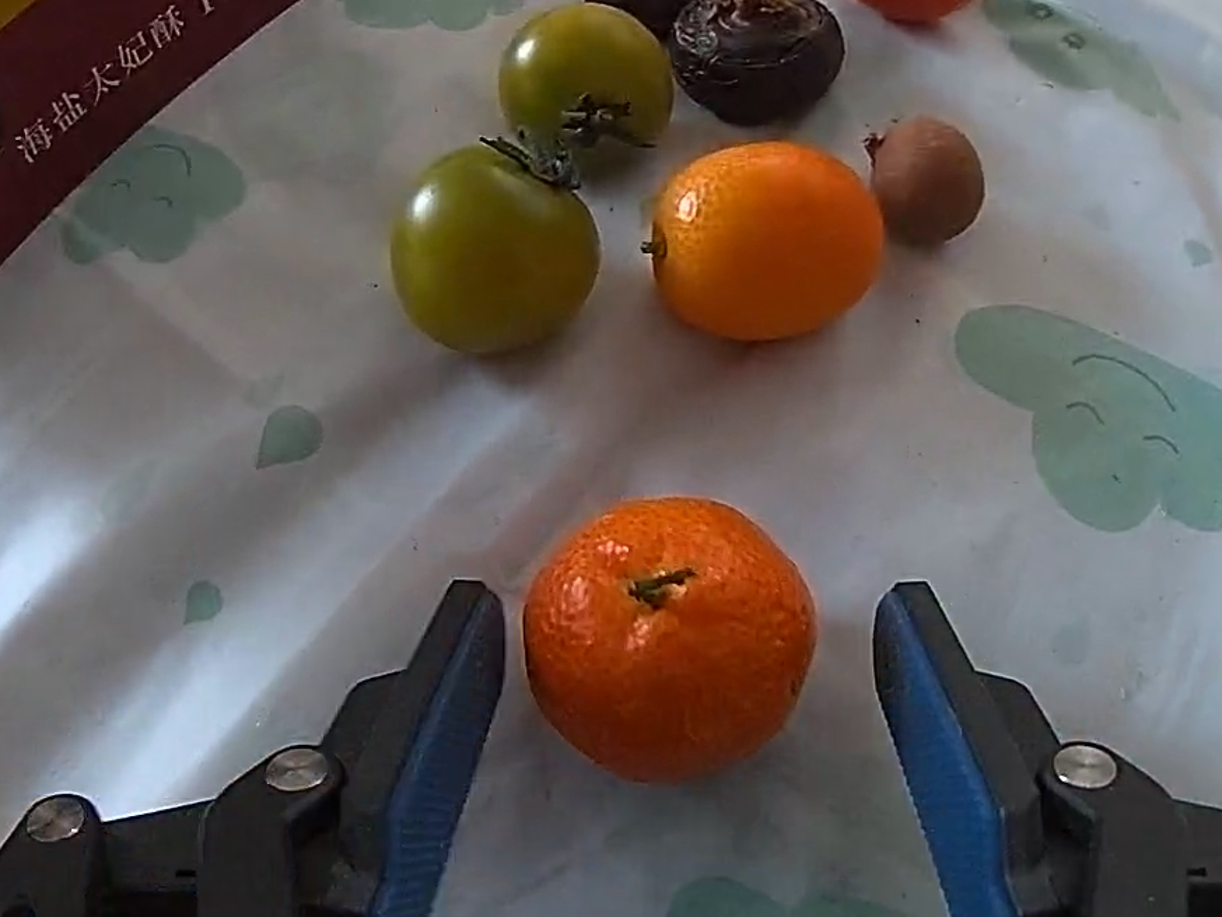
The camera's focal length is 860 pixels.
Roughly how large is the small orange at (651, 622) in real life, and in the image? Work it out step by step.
Real span ≈ 3.5 cm
Edges: (571, 537), (765, 741)
Span in the image = √((765 − 571)² + (741 − 537)²) = 282 px
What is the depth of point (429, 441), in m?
0.148
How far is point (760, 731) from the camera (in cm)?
10.0
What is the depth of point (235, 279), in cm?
16.6
